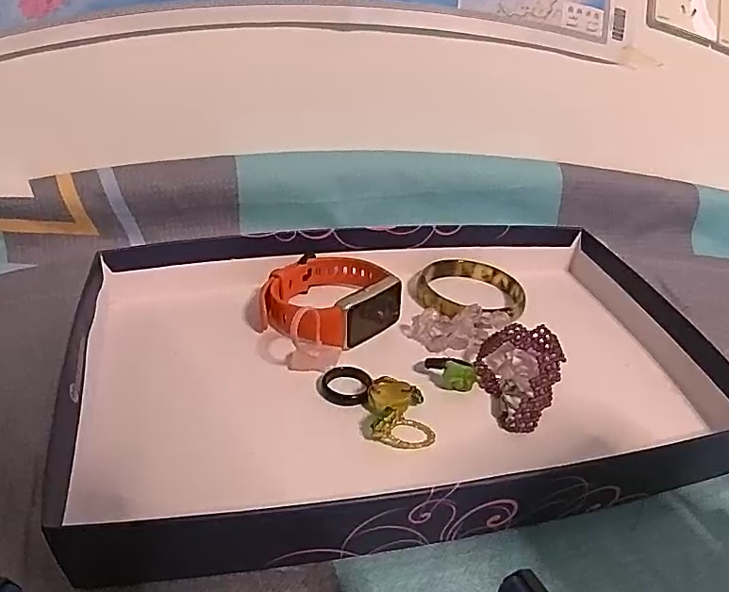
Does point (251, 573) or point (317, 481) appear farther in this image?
point (317, 481)

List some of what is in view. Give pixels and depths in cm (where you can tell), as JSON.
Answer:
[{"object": "orange watch", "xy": [327, 298]}, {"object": "green ring", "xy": [456, 375]}, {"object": "purple bead bracelet", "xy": [521, 378]}, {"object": "black ring", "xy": [343, 385]}, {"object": "tray", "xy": [351, 543], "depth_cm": 16.8}, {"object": "bangle", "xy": [469, 286]}]

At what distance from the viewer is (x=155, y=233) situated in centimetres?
38.4

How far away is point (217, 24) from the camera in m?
0.351

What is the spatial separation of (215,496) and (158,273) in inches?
5.87

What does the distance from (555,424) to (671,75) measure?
0.389 m

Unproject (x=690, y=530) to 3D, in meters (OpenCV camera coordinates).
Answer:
(0.138, 0.085, 0.196)

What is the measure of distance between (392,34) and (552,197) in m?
0.177

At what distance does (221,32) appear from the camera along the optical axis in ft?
1.161

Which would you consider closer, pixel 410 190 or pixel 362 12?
pixel 362 12

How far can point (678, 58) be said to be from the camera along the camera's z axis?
0.443 metres

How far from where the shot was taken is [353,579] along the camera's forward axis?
0.168 m

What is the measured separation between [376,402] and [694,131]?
457mm

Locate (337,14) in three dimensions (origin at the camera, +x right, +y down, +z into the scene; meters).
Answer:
(-0.011, -0.196, 0.368)

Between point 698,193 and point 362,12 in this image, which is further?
point 698,193

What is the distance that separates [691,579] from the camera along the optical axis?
0.175 m

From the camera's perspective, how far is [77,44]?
0.328 m

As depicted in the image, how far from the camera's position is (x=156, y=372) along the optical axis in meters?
0.245
